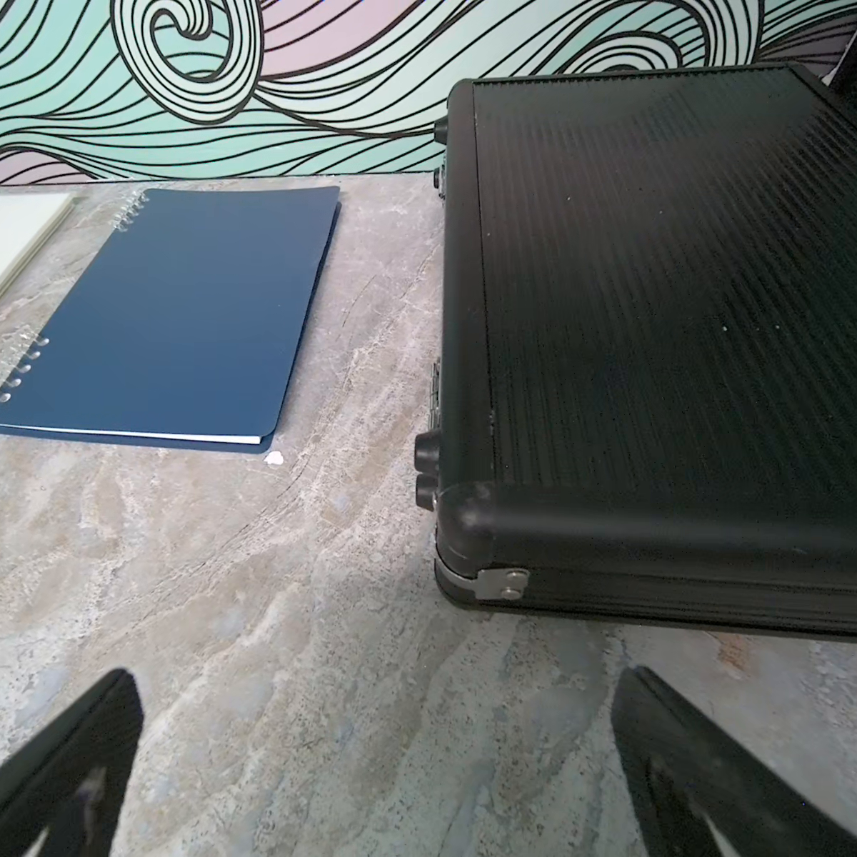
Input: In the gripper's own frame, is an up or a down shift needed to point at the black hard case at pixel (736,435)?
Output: up
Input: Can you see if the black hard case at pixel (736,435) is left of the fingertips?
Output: no
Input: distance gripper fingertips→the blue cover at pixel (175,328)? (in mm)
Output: 233
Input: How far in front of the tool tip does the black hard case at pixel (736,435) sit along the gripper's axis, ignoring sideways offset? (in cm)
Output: 7
